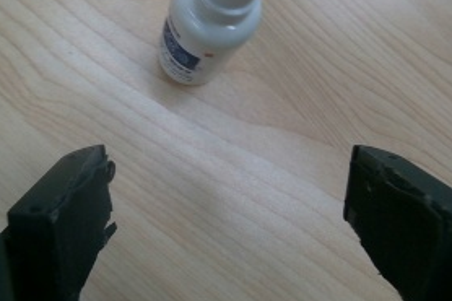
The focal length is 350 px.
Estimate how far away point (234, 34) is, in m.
0.115
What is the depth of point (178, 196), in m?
0.157
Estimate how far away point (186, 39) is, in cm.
12.0
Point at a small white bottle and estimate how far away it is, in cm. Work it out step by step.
Position in the image: (215, 8)
Edge pixels: (171, 5), (256, 26)
Apparent span = √((256 - 171)² + (26 - 5)²) = 88 px
Physical span ≈ 2.9 cm
Distance from the camera = focal length × physical span / apparent span = 350 × 2.9 / 88 = 11.5 cm
